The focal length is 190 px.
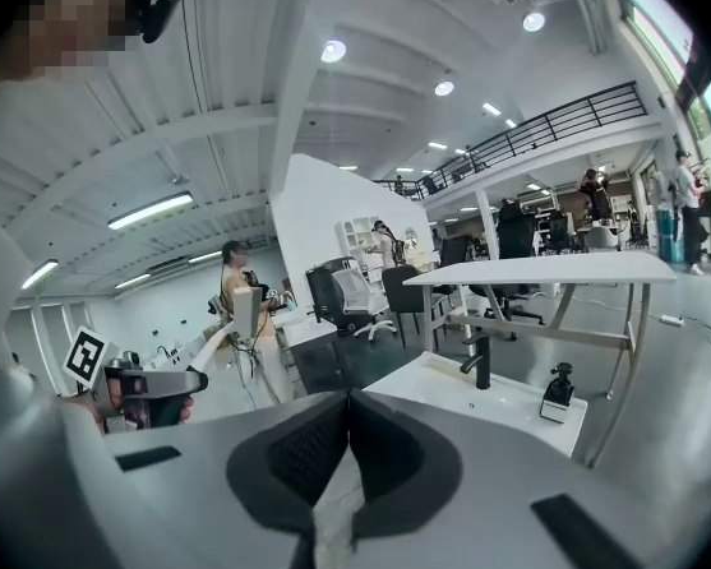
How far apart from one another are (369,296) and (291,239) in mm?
1651

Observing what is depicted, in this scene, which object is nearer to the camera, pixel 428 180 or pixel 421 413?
pixel 421 413

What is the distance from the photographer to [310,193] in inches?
140.38

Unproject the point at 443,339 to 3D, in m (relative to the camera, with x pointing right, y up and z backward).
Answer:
(0.850, -0.525, -1.716)

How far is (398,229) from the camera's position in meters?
4.509

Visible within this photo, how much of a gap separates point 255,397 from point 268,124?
2520 mm

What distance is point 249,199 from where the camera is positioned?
2.828 metres

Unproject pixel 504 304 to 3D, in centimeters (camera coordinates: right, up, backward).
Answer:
(140.9, -16.8, -155.8)

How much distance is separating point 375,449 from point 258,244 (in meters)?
5.282

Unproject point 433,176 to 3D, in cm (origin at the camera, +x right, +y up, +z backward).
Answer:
(283.2, 394.7, -633.0)

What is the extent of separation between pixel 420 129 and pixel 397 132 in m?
0.884

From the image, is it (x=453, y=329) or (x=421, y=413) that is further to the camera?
(x=453, y=329)

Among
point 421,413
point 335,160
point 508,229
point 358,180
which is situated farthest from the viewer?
point 335,160

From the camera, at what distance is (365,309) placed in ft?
6.603

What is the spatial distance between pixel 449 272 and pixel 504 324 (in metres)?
0.408

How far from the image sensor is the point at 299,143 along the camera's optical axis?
561.2 cm

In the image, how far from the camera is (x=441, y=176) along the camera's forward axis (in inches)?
245.80

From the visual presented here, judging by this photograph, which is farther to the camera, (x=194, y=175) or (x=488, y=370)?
(x=194, y=175)

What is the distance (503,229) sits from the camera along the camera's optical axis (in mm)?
1630

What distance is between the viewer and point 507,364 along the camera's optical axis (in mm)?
1083

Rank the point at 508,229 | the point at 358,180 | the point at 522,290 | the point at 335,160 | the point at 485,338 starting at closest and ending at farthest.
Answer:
the point at 485,338
the point at 522,290
the point at 508,229
the point at 358,180
the point at 335,160

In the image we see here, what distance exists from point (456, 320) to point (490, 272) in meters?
0.466

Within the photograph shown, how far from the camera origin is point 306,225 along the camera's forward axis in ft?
11.358
